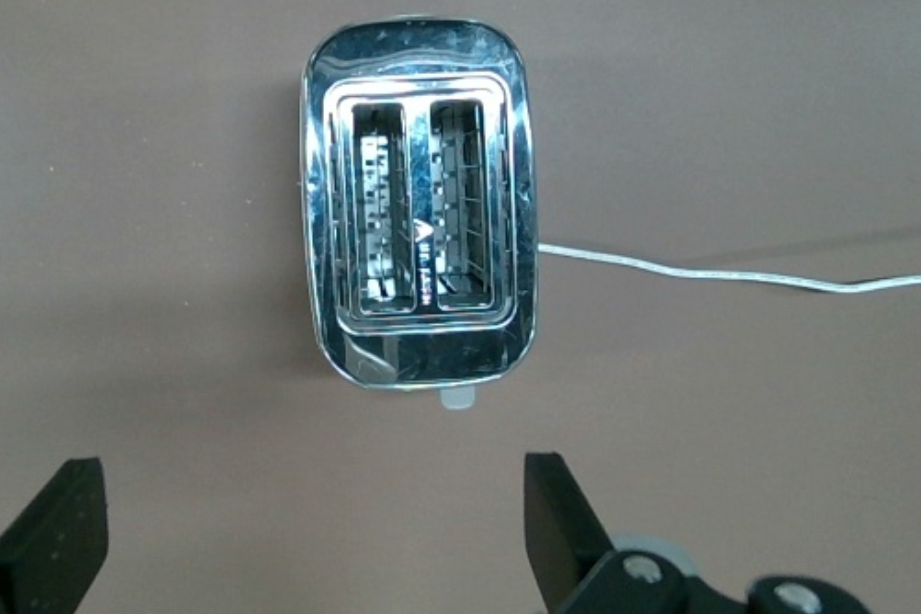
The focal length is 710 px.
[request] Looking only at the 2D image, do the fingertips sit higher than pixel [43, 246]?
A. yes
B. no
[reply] B.
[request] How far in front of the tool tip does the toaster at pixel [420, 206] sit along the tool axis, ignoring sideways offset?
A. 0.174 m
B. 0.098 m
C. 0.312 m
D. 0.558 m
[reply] C.
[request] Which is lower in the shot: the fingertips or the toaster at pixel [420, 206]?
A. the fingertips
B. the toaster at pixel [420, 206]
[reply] A.
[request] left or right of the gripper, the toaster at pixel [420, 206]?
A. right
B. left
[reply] A.
